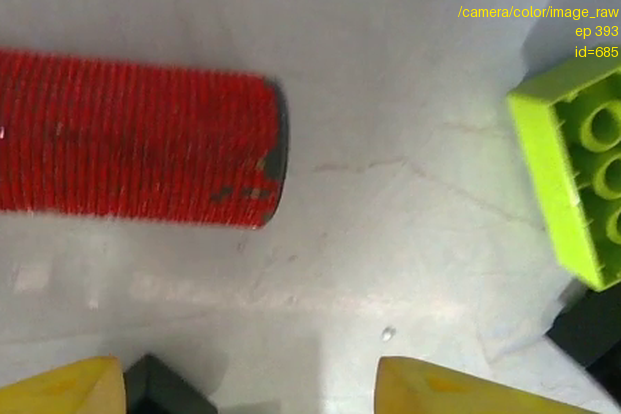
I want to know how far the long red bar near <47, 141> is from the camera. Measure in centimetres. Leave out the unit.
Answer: 11.2
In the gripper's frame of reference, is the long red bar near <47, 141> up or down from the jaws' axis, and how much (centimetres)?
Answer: up 3.0
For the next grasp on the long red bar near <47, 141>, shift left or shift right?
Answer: left
